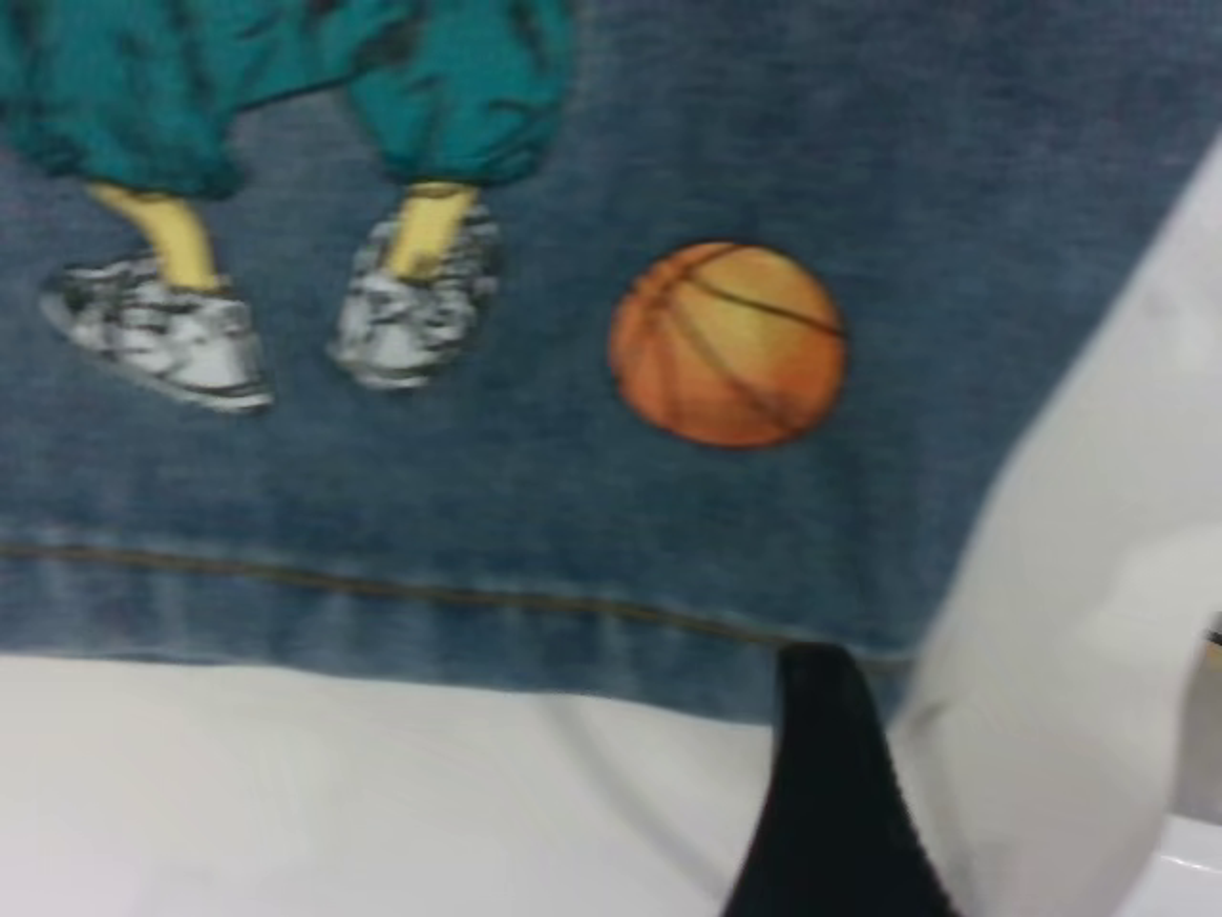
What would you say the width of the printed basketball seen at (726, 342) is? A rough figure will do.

Around 0.03m, I'd say.

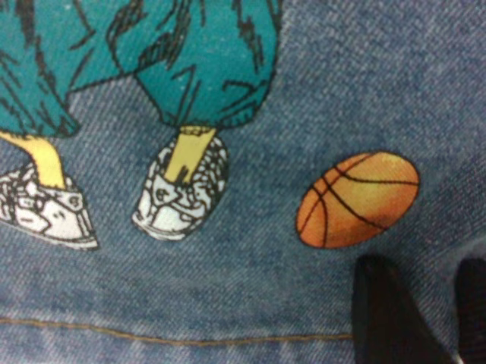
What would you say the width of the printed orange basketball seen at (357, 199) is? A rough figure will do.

Around 0.03m, I'd say.

